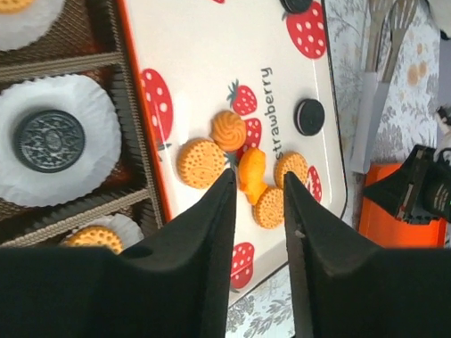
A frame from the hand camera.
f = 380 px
What is the separation between the fingertips and the strawberry tray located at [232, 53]? I need it in inches.
Measured from the fingertips, the strawberry tray is 10.4 in away.

Robot, is the black cookie located at [48, 137] under 20 in from your finger tips? Reply YES or NO.
YES

